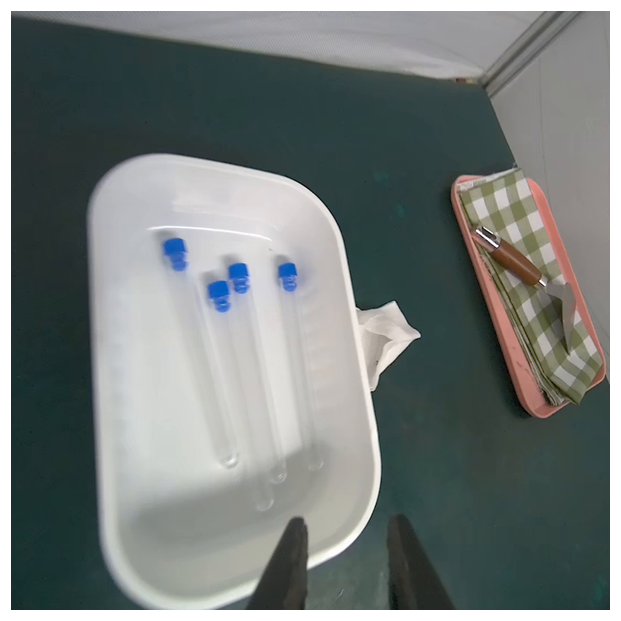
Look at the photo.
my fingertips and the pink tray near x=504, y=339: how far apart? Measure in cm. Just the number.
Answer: 40
